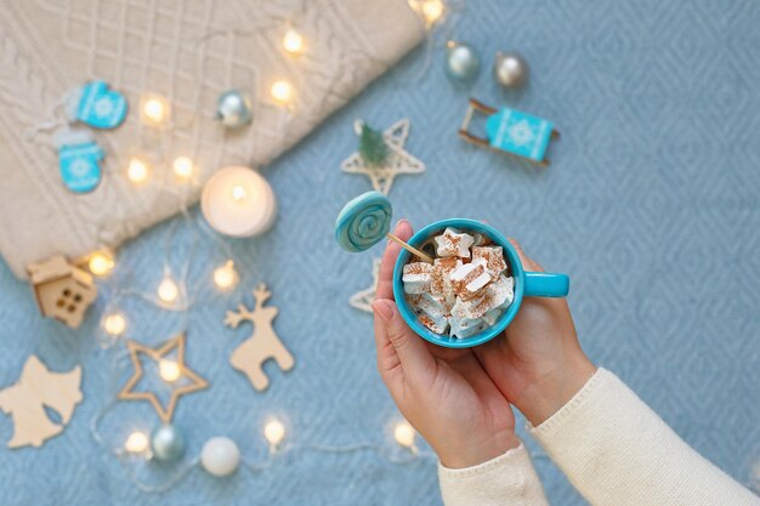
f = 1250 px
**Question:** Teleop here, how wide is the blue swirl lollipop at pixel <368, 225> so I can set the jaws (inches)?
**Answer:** ~1.6 in

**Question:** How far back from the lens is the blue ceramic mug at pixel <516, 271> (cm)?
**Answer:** ~85.3 cm

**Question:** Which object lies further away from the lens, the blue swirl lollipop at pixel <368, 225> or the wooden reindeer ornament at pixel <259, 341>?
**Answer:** the wooden reindeer ornament

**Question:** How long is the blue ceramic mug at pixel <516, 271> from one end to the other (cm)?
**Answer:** ~11.9 cm

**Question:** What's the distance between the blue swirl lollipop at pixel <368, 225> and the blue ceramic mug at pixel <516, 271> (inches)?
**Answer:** ~4.3 in

